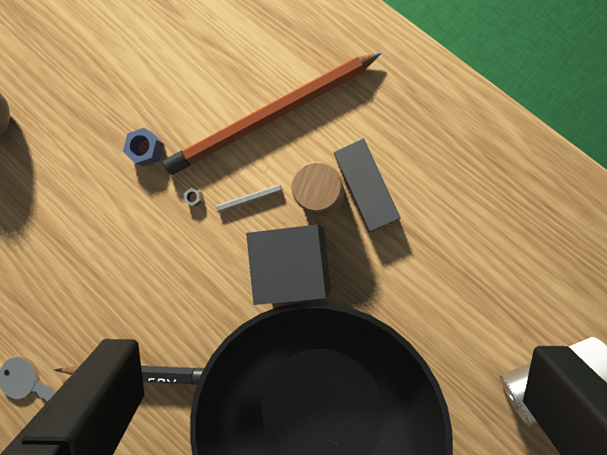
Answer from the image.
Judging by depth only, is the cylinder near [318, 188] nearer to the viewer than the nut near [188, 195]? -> Yes
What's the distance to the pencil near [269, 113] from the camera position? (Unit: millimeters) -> 243 millimeters.
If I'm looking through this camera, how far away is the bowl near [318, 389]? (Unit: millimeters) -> It's 237 millimeters away.
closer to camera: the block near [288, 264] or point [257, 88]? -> The block near [288, 264] is nearer.
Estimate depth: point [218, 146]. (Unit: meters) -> Maybe 0.249 meters.
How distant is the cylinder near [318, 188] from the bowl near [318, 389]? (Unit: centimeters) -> That's roughly 11.4 centimeters.
